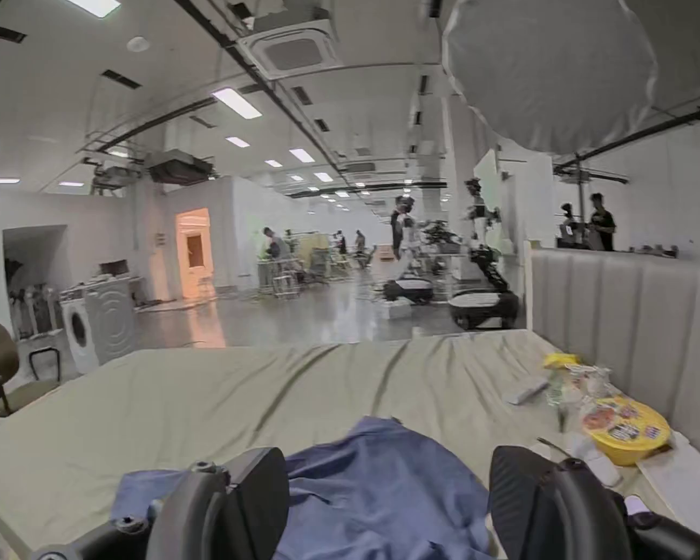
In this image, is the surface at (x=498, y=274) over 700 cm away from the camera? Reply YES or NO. NO
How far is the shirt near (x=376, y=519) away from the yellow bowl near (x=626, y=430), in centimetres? 45.9 cm
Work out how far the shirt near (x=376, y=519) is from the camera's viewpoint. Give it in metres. 0.331 m
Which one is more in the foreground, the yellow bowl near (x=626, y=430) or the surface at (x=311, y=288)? the yellow bowl near (x=626, y=430)
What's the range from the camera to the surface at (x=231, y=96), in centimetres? 401.7 cm
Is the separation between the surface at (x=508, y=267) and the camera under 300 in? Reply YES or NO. YES
